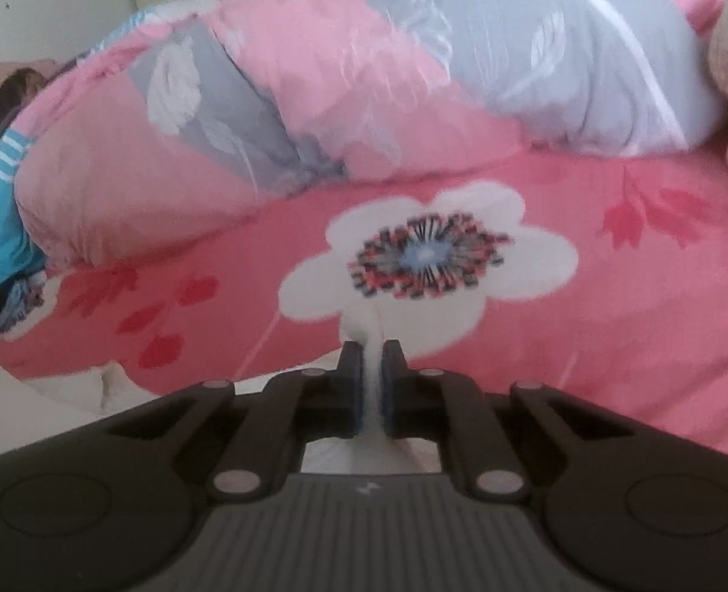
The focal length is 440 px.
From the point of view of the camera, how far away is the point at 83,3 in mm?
1390

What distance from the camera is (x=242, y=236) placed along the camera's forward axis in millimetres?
493

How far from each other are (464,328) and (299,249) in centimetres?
21.3

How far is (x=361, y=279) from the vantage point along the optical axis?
36.2 centimetres

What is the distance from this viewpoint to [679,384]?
181 millimetres

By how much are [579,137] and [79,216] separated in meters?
0.59

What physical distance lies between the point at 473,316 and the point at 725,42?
321 mm

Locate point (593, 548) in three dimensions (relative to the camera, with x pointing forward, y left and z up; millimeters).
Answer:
(42, -27, -31)

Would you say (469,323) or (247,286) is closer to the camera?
(469,323)

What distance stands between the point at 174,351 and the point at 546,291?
0.971ft

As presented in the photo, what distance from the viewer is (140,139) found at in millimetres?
458

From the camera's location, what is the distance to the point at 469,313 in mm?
287

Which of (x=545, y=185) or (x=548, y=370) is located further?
(x=545, y=185)

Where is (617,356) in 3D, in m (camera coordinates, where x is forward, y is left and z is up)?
(0.213, -0.137, -0.036)

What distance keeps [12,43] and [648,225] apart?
1.93 meters

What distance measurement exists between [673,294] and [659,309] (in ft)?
0.07

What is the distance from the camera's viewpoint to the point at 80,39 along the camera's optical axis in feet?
4.64

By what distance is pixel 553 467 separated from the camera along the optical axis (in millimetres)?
63

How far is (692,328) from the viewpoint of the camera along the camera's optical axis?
0.679 ft

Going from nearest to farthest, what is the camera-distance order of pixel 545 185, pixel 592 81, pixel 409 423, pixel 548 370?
1. pixel 409 423
2. pixel 548 370
3. pixel 592 81
4. pixel 545 185

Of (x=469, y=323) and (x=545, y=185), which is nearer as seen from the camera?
(x=469, y=323)

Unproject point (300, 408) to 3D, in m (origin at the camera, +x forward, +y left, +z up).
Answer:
(0.084, 0.012, -0.022)

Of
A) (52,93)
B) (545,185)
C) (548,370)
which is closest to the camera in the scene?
(548,370)
